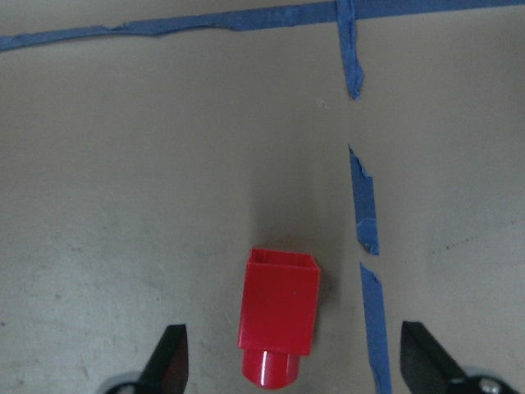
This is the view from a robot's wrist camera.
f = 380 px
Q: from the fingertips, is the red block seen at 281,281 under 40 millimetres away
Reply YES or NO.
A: YES
